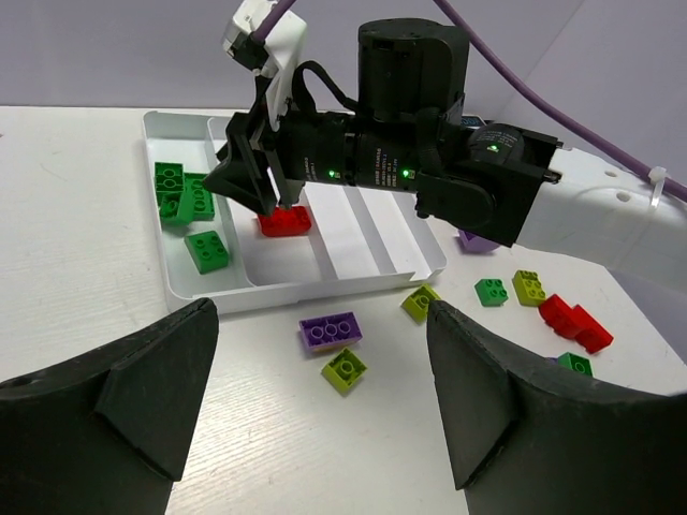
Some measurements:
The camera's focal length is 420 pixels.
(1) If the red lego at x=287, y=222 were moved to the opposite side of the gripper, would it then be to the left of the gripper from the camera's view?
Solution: no
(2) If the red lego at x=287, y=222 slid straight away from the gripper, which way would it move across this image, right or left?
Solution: left
